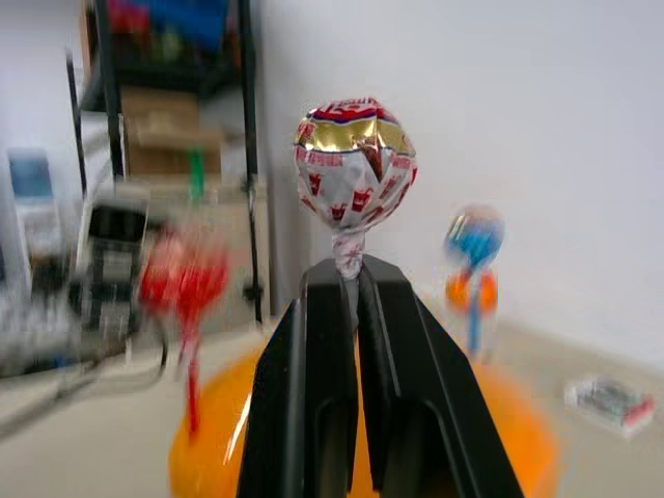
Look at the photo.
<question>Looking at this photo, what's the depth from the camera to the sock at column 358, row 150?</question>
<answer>I can't find the sock in this picture.</answer>
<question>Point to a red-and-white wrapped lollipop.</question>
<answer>column 353, row 171</answer>
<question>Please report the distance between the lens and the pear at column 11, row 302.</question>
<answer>This image doesn't seem to have a pear in it.</answer>
